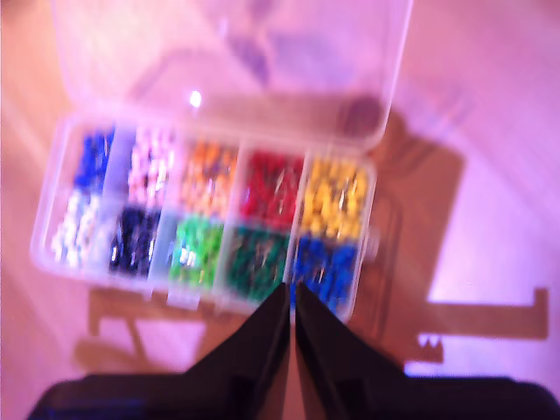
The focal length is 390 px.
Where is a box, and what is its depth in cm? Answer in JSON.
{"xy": [278, 83], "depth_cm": 16.7}
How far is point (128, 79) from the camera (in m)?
0.176
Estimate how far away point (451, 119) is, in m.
0.157
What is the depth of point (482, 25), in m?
0.158
